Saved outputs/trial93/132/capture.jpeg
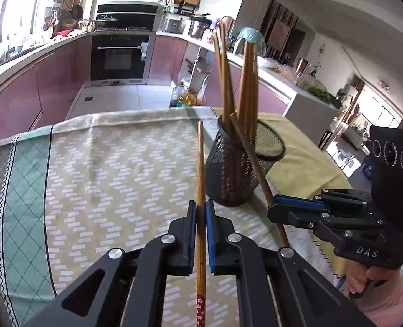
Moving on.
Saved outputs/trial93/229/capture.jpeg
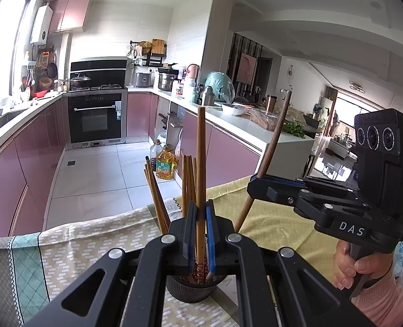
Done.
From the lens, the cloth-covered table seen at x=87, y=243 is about 25 cm away.
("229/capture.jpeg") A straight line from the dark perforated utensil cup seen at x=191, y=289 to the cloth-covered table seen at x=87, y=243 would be 22 cm long.
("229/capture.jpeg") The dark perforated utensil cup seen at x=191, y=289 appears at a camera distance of 17 cm.
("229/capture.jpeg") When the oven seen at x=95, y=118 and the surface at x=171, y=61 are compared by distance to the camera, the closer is the oven seen at x=95, y=118.
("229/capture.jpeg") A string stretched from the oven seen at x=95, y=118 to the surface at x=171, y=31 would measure 174 cm.
